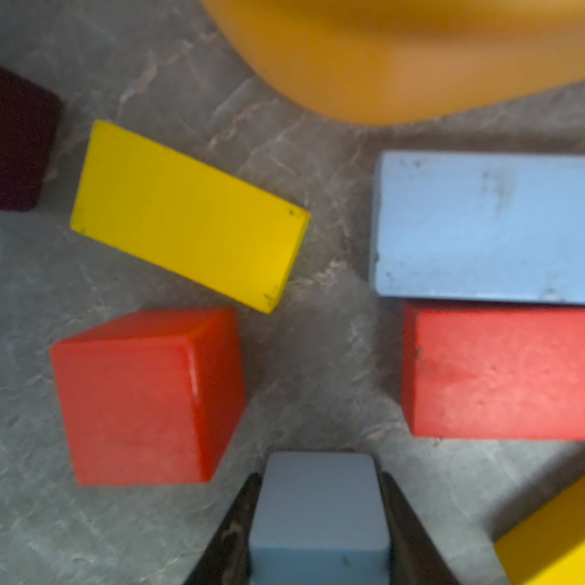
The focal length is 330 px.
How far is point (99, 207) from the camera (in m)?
0.07
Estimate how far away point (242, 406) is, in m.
0.09
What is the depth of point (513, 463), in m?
0.09
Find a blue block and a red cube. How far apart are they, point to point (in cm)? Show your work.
Blue block: pixel (524, 228), depth ≈ 6.8 cm
Red cube: pixel (508, 370), depth ≈ 7.4 cm
Offset across the image ≈ 2.9 cm
Depth offset = 7.4 − 6.8 = 0.6 cm
Distance = √(offset across the image² + depth offset²) = √(2.9² + 0.6²) = 3.0 cm
